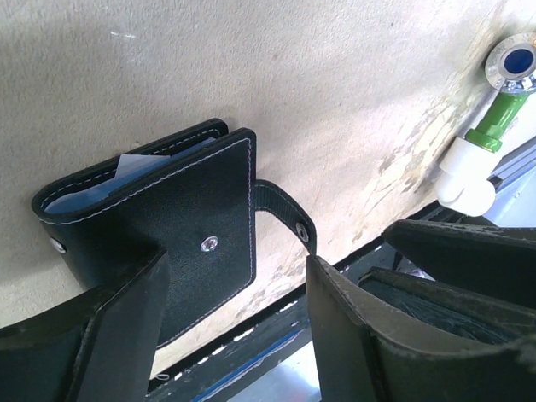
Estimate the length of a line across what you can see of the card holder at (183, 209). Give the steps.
Actual size ≈ 7.7 cm
Edges: (80, 281), (255, 174)
Size in the image = sqrt((255 - 80)^2 + (281 - 174)^2) = 205 px
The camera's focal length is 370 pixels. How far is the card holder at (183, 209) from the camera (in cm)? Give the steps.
Distance from the camera = focal length * actual size / size in the image = 370 * 7.7 / 205 = 13.9 cm
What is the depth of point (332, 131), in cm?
19.3
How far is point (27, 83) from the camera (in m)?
0.095
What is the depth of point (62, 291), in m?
0.148
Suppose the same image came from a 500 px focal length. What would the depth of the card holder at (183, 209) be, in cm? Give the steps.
Distance from the camera = focal length * actual size / size in the image = 500 * 7.7 / 205 = 18.8 cm
